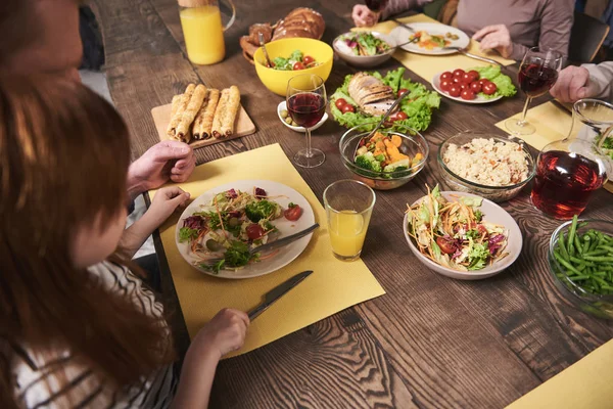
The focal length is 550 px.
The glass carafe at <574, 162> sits 102.8 cm from the camera.
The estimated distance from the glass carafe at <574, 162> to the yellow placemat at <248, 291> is 64.9 cm.
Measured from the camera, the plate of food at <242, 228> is 100.9 cm away.
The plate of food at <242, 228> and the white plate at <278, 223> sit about 6.9 cm from each other.
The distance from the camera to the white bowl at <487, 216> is 100.2 cm.
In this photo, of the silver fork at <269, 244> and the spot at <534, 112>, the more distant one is the spot at <534, 112>.
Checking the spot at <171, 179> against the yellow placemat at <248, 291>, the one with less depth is the yellow placemat at <248, 291>.
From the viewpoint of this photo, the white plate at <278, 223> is 103.3 cm away.
